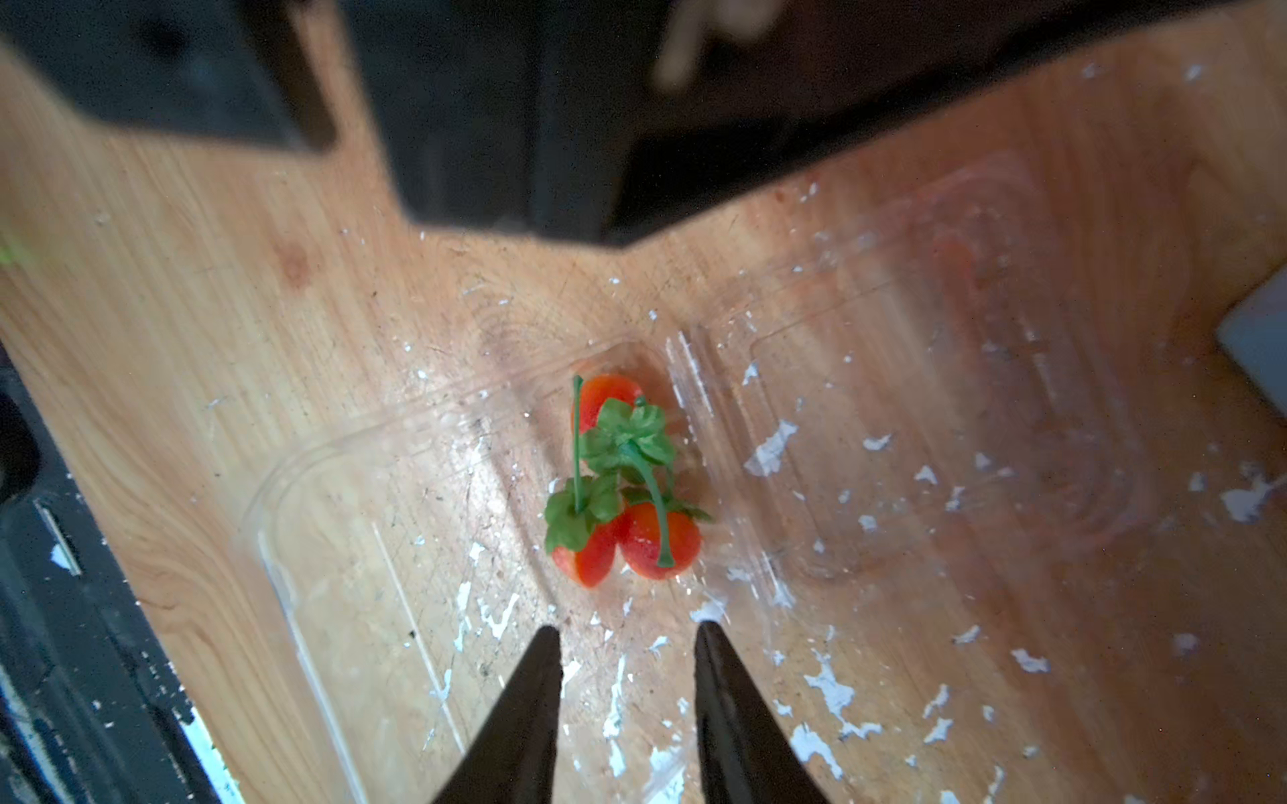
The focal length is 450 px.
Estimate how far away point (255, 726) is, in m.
0.17
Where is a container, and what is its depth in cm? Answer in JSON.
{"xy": [887, 394], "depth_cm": 14.3}
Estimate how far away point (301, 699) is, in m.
0.16
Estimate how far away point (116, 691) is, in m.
0.17
